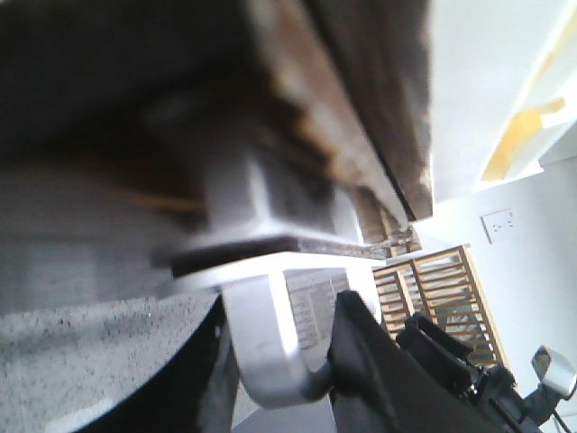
Range to the surface at (x=202, y=365)?
1. 16.6 centimeters
2. 7.8 centimeters
2. 7.8 centimeters

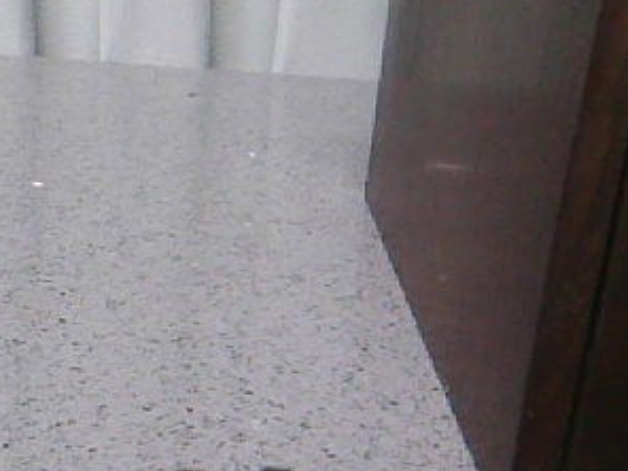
Range to the surface at (x=380, y=149)?
1. 46.6 centimeters
2. 25.3 centimeters
1. 46.6 centimeters

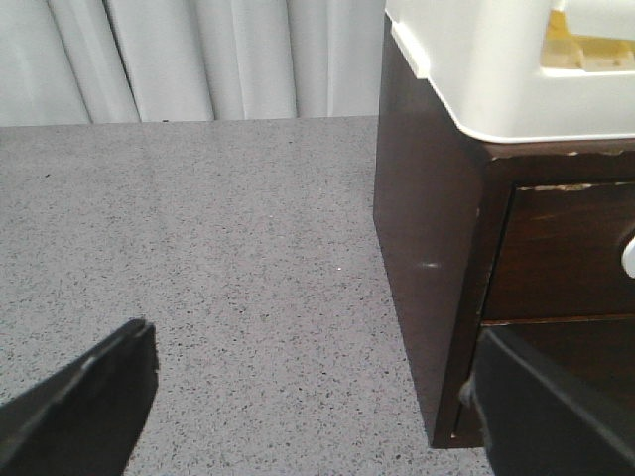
Range to the surface at (x=9, y=75)?
1. 122.4 centimeters
2. 65.0 centimeters
3. 230.3 centimeters
4. 34.5 centimeters
2. 65.0 centimeters

